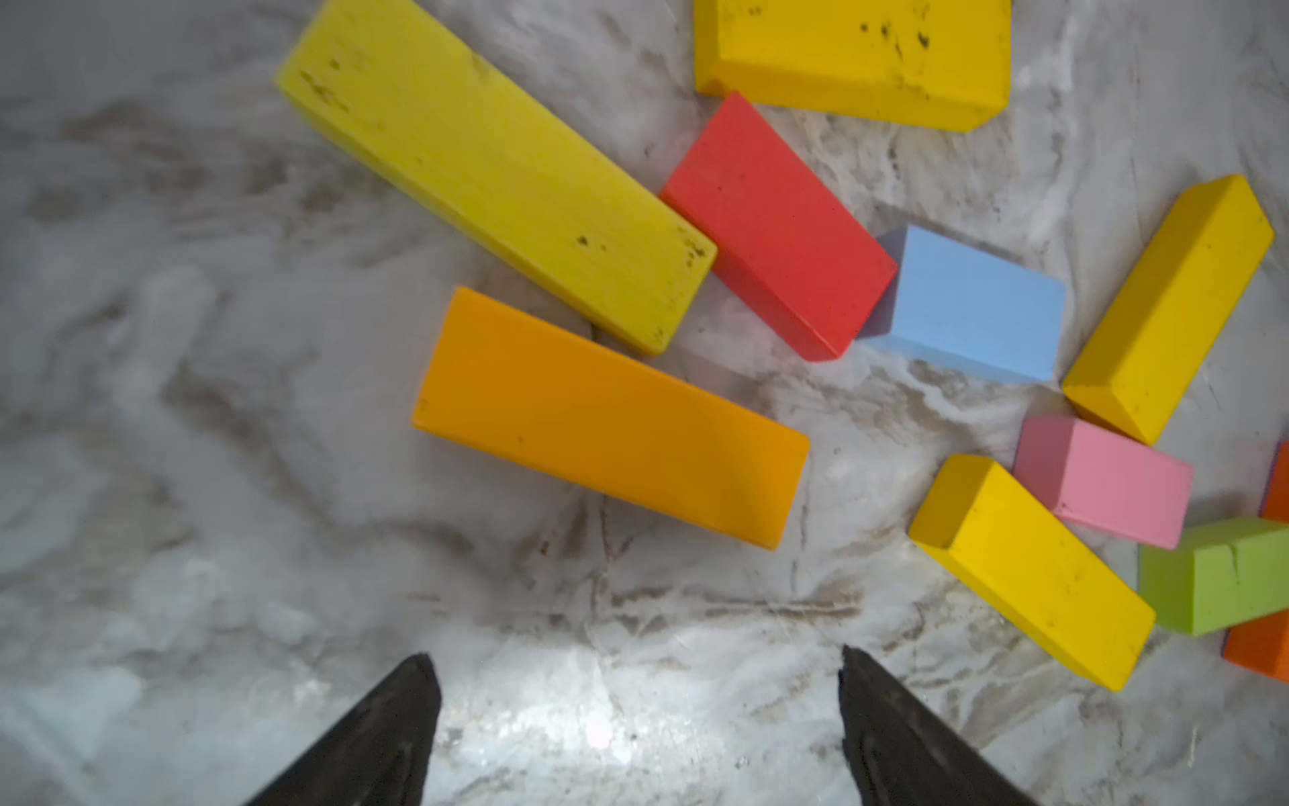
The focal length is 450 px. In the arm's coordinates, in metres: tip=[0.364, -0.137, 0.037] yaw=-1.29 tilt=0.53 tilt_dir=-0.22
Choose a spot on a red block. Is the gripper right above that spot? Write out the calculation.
Red block: at (803, 264)
Spot straight below the gripper: (609, 620)
Gap right in the image ≈ 0.048 m
Gap up in the image ≈ 0.087 m
Image right, in the arm's axes = (cos(yaw), sin(yaw)) = (cos(-1.29), sin(-1.29)) = (0.277, -0.961)
Image up, in the arm's axes = (-sin(yaw), cos(yaw)) = (0.961, 0.277)
Move = gap right × image right + gap up × image up = 0.048 × (0.277, -0.961) + 0.087 × (0.961, 0.277) = (0.097, -0.022) m
New position = tip + move = (0.364, -0.137) + (0.097, -0.022) = (0.461, -0.159) m
Length of the move = √(0.097² + (-0.022)²) = 0.099 m
Lined up (within 0.02 m)? 0.099 ≥ 0.02, so no
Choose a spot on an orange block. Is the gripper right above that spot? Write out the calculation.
Orange block: at (534, 395)
Spot straight below the gripper: (609, 620)
Gap right in the image ≈ -0.019 m
Gap up in the image ≈ 0.056 m
Image right, in the arm's axes = (cos(yaw), sin(yaw)) = (cos(-1.29), sin(-1.29)) = (0.277, -0.961)
Image up, in the arm's axes = (-sin(yaw), cos(yaw)) = (0.961, 0.277)
Move = gap right × image right + gap up × image up = -0.019 × (0.277, -0.961) + 0.056 × (0.961, 0.277) = (0.049, 0.034) m
New position = tip + move = (0.364, -0.137) + (0.049, 0.034) = (0.413, -0.103) m
Length of the move = √(0.049² + 0.034²) = 0.060 m
Lined up (within 0.02 m)? 0.060 ≥ 0.02, so no
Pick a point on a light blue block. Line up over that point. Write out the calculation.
Light blue block: at (969, 311)
Spot straight below the gripper: (609, 620)
Gap right in the image ≈ 0.103 m
Gap up in the image ≈ 0.079 m
Image right, in the arm's axes = (cos(yaw), sin(yaw)) = (cos(-1.29), sin(-1.29)) = (0.277, -0.961)
Image up, in the arm's axes = (-sin(yaw), cos(yaw)) = (0.961, 0.277)
Move = gap right × image right + gap up × image up = 0.103 × (0.277, -0.961) + 0.079 × (0.961, 0.277) = (0.104, -0.077) m
New position = tip + move = (0.364, -0.137) + (0.104, -0.077) = (0.468, -0.214) m
Length of the move = √(0.104² + (-0.077)²) = 0.129 m
Lined up already (within 0.02 m)? 0.129 ≥ 0.02, so no
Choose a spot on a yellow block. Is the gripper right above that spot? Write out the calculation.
Yellow block: at (383, 79)
Spot straight below the gripper: (609, 620)
Gap right in the image ≈ -0.049 m
Gap up in the image ≈ 0.115 m
Image right, in the arm's axes = (cos(yaw), sin(yaw)) = (cos(-1.29), sin(-1.29)) = (0.277, -0.961)
Image up, in the arm's axes = (-sin(yaw), cos(yaw)) = (0.961, 0.277)
Move = gap right × image right + gap up × image up = -0.049 × (0.277, -0.961) + 0.115 × (0.961, 0.277) = (0.097, 0.079) m
New position = tip + move = (0.364, -0.137) + (0.097, 0.079) = (0.461, -0.058) m
Length of the move = √(0.097² + 0.079²) = 0.125 m
Lined up (within 0.02 m)? 0.125 ≥ 0.02, so no
